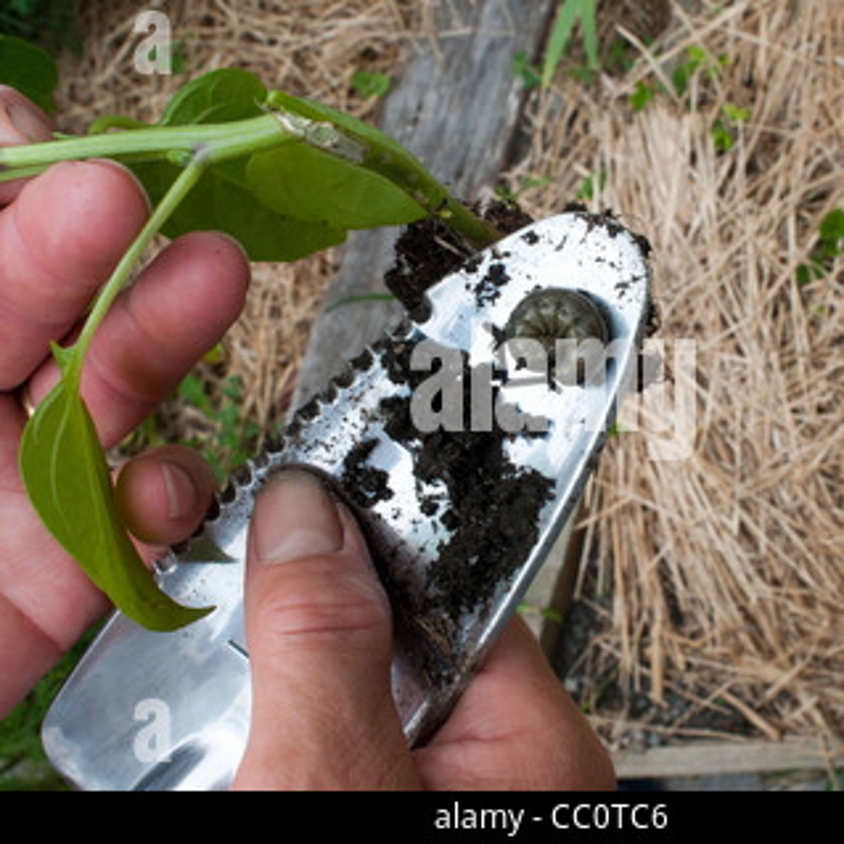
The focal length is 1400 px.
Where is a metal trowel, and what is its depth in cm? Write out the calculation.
Location: (403, 522)
Opposite edges: (80, 787), (646, 247)
Size in pixels = sqrt((646 - 80)^2 + (787 - 247)^2) = 782 px
Actual size ≈ 14.5 cm
Distance from the camera = focal length * actual size / size in pixels = 1400 * 14.5 / 782 = 26.0 cm
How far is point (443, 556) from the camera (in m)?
0.254
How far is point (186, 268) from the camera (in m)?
0.260
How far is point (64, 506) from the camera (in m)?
0.220
